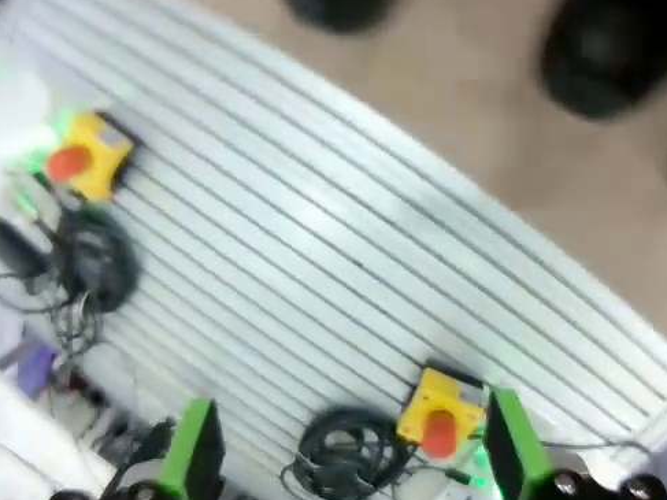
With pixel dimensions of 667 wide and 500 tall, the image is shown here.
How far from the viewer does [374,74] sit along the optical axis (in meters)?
0.33

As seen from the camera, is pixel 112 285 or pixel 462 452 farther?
pixel 112 285

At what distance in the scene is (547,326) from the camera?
501mm

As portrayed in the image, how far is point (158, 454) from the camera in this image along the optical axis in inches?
19.59

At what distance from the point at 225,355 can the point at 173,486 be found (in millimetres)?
554

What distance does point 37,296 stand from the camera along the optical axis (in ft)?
2.19

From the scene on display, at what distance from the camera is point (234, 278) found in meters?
0.58

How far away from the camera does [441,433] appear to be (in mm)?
475

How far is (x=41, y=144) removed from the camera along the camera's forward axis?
54.2cm

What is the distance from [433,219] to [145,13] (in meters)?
0.39

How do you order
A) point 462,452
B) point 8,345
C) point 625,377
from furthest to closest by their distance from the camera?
1. point 8,345
2. point 462,452
3. point 625,377

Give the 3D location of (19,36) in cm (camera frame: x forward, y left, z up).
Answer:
(54.1, 42.7, 29.2)

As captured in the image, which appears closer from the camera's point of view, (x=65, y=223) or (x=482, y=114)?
(x=482, y=114)

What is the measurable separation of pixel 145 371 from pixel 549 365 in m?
0.55

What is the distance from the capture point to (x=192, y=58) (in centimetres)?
49.9

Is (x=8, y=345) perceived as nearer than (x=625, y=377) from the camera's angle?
No

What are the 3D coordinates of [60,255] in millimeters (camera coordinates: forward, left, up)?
(601, 365, -5)

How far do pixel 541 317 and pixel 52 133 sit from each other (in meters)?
0.62

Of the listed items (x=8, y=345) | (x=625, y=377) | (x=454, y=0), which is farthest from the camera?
(x=8, y=345)

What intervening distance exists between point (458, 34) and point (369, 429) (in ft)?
1.51

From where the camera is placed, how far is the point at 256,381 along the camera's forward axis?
63.4cm

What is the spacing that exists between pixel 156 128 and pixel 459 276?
0.38m

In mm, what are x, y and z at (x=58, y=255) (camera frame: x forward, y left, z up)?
(601, 369, -5)
